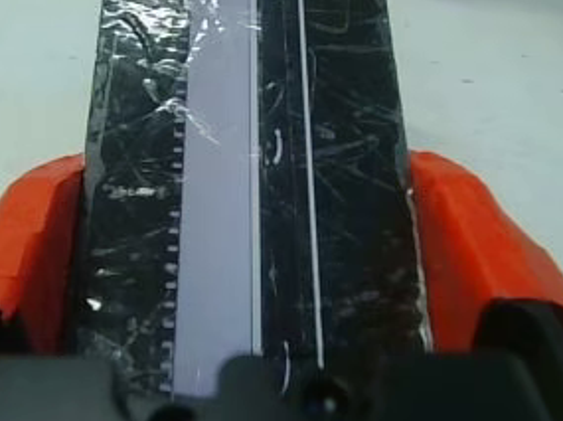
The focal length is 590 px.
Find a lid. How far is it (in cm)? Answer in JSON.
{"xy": [247, 123], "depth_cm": 11.7}
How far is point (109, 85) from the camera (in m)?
0.121
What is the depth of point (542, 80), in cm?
21.1
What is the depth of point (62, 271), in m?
0.101
